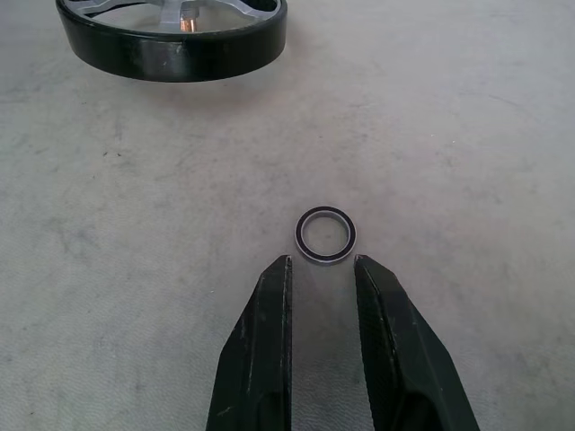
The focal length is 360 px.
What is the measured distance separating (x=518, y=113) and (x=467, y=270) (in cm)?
8.3

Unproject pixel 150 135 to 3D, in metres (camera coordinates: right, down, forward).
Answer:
(-0.050, -0.029, 0.132)

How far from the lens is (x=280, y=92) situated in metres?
0.149

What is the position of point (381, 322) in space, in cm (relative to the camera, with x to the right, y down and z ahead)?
(2.0, 2.2, 7.3)

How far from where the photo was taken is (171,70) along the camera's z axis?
11.4 centimetres

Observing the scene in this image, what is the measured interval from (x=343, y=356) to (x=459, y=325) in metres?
0.034

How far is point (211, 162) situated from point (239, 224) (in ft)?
0.092

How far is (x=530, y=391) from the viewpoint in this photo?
8.8 cm

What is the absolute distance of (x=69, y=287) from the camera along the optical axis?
0.099 metres

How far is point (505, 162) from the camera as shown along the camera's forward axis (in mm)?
132

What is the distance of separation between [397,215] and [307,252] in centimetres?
3.3

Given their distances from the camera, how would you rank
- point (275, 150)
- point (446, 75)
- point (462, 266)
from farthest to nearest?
point (446, 75) > point (275, 150) > point (462, 266)

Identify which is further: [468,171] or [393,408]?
[468,171]

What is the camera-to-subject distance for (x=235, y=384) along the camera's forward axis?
62 millimetres

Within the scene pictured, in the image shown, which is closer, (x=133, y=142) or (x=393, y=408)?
(x=393, y=408)

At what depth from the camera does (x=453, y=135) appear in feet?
0.457

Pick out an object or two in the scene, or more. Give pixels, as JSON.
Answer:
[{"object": "tiny metal ring", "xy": [324, 236]}]

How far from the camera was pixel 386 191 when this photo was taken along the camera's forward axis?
123 mm
